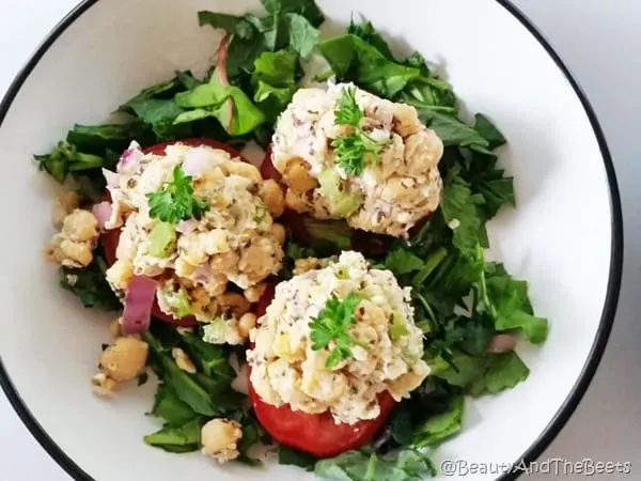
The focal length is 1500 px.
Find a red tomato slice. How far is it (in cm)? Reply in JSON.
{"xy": [113, 234], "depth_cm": 44.3}
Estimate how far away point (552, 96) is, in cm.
42.9
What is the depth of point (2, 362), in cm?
41.6
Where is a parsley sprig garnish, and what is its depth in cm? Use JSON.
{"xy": [355, 141], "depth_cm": 41.4}
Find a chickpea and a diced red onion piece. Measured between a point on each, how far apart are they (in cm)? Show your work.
Chickpea: pixel (124, 358), depth ≈ 43.4 cm
Diced red onion piece: pixel (139, 305), depth ≈ 43.4 cm
Gap in the image plane ≈ 1.6 cm
Depth gap = 43.4 − 43.4 = 0.0 cm
Total distance = √(gap in the image plane² + depth gap²) = √(1.6² + 0.0²) = 1.6 cm
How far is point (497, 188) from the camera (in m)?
0.441
